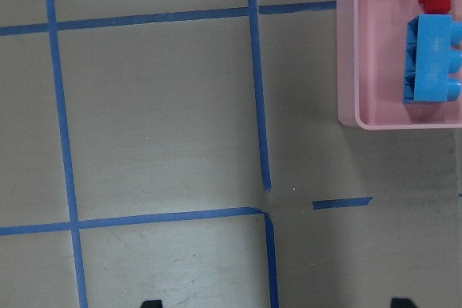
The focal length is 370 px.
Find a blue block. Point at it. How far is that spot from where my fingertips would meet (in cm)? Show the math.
Where the fingertips would meet: at (278, 302), depth ≈ 16.0 cm
Blue block: at (433, 33), depth ≈ 41.6 cm
Forward = object depth - fingertip depth = 41.6 - 16.0 = 25.6 cm
Right of the fingertips ≈ 19.4 cm
Down from the fingertips ≈ -21.0 cm
Distance = √(forward² + right² + down²) = √(25.6² + 19.4² + (-21.0)²) = 38.4 cm
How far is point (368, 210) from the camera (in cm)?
46.4
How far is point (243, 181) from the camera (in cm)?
46.0
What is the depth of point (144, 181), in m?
0.46
